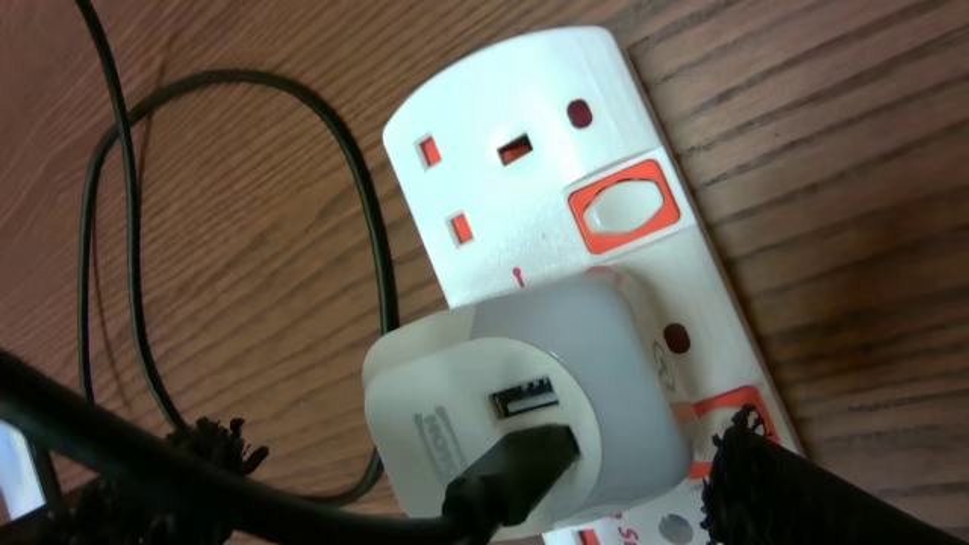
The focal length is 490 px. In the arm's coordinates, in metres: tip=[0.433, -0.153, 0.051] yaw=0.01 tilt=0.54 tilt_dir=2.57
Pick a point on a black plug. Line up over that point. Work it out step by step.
Black plug: pixel (492, 494)
Going straight down, the gripper lands at: (479, 450)
Offset right in the picture ≈ 0.013 m
Offset up in the picture ≈ 0.006 m, ignoring height (the point only appears below the landing spot because of the viewpoint)
Picture right, in the arm's axes = (cos(yaw), sin(yaw)) = (cos(0.01), sin(0.01)) = (1.000, 0.010)
Picture up, in the arm's axes = (-sin(yaw), cos(yaw)) = (-0.010, 1.000)
Move = offset right · picture right + offset up · picture up = 0.013 · (1.000, 0.010) + 0.006 · (-0.010, 1.000) = (0.013, 0.006) m
Target = tip + move = (0.433, -0.153) + (0.013, 0.006) = (0.446, -0.147) m
Distance to move = √(0.013² + 0.006²) = 0.014 m
Lined up to begin with (within 0.02 m)? 0.014 < 0.02, so yes
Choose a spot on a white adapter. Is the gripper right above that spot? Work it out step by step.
White adapter: pixel (533, 358)
Going straight down, the gripper lands at: (479, 450)
Offset right in the picture ≈ 0.011 m
Offset up in the picture ≈ 0.020 m
Picture right, in the arm's axes = (cos(yaw), sin(yaw)) = (cos(0.01), sin(0.01)) = (1.000, 0.010)
Picture up, in the arm's axes = (-sin(yaw), cos(yaw)) = (-0.010, 1.000)
Move = offset right · picture right + offset up · picture up = 0.011 · (1.000, 0.010) + 0.020 · (-0.010, 1.000) = (0.011, 0.020) m
Target = tip + move = (0.433, -0.153) + (0.011, 0.020) = (0.444, -0.133) m
Distance to move = √(0.011² + 0.020²) = 0.023 m
Lined up (within 0.02 m)? 0.023 ≥ 0.02, so no
